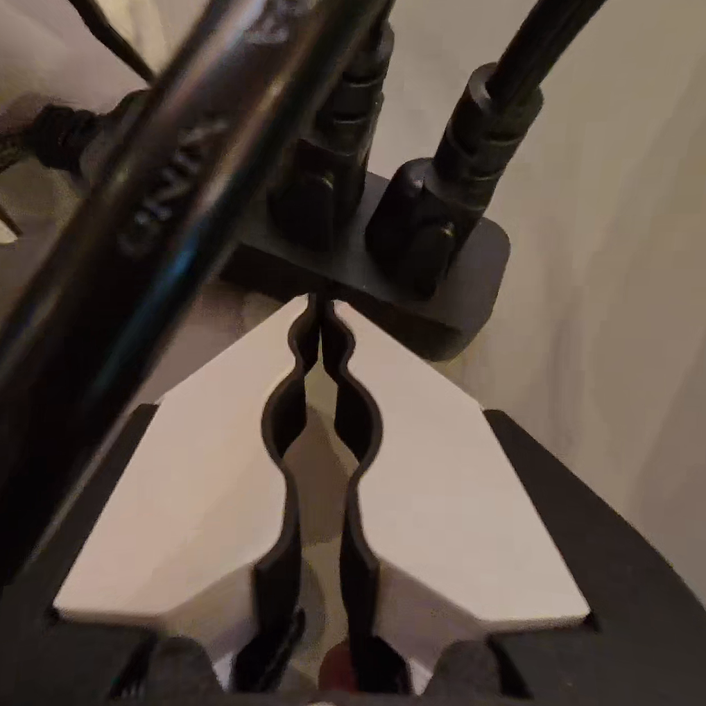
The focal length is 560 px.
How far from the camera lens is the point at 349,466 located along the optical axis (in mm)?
164

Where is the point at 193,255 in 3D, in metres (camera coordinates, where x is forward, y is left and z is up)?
(0.040, 0.012, 0.007)

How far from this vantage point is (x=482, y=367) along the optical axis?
0.174 meters

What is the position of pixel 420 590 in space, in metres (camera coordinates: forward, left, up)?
(0.067, -0.008, -0.028)

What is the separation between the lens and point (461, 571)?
70 millimetres

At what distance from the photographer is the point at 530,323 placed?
179 mm

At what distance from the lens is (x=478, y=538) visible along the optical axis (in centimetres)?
7.4

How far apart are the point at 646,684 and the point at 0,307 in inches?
7.04

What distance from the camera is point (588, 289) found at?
18.4 centimetres

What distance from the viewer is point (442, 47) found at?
200 millimetres

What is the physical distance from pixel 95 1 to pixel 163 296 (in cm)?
13.2

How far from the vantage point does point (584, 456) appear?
6.73 inches

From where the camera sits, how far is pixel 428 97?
19.4 cm

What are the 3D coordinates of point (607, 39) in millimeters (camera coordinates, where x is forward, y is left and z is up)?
(206, -90, 111)
